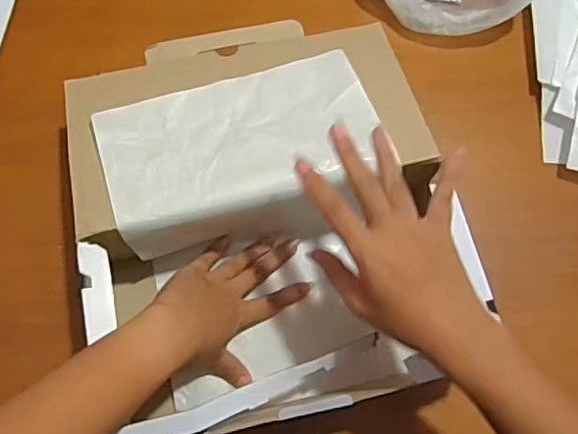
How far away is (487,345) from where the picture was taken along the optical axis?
351 mm

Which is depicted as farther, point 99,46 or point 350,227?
point 99,46

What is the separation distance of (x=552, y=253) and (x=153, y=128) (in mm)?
374

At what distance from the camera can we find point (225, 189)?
43.6 centimetres

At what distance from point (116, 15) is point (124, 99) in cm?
17.0

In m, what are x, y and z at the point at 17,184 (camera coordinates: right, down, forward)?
(-0.250, -0.032, 0.540)

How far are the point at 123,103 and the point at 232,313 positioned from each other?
18.8cm

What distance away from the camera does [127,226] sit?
1.397 ft

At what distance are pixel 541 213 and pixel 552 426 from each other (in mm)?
260

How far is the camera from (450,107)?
58.9 cm

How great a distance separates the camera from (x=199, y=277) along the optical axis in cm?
46.6

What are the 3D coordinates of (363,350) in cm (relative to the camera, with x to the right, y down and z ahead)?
(5.9, 10.4, 49.1)

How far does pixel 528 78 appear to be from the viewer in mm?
577

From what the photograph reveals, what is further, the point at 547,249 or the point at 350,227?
the point at 547,249

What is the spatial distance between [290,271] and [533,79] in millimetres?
303

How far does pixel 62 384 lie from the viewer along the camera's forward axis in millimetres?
343

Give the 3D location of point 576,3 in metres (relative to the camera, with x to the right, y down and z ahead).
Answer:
(0.291, -0.217, 0.585)

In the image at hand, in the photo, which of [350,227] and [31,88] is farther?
[31,88]

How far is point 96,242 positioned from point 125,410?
0.404 ft

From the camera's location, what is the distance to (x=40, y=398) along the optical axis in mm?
333

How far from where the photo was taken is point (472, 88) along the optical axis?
58.9cm
